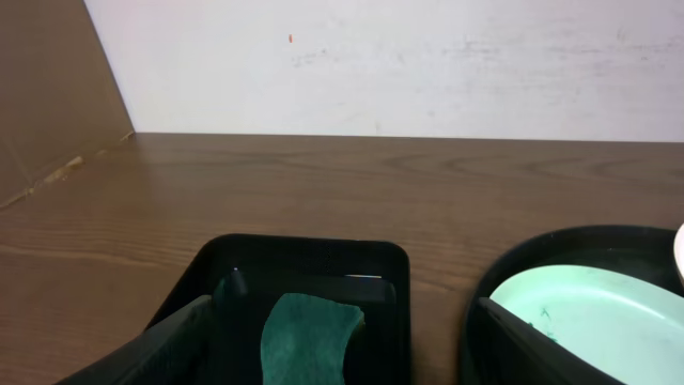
1. Which of the two, the rectangular black tray at <311, 255> or the green cloth at <306, 341>, is further from the camera?
rectangular black tray
2. Taking depth into account, what's the distance between the green cloth at <306, 341> and the rectangular black tray at <311, 255>? Answer in mm. Just the number.
96
3. Please report the distance between the lens and the mint-green plate at <599, 314>. Answer in mm. Just the number.
274
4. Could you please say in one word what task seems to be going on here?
Sorting
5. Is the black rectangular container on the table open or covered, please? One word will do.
Open
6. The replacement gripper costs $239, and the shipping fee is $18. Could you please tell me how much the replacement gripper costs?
The replacement gripper costs $239.
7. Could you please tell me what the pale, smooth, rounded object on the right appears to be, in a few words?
A mint-green plate
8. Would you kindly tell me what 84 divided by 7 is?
84 divided by 7 is 12.
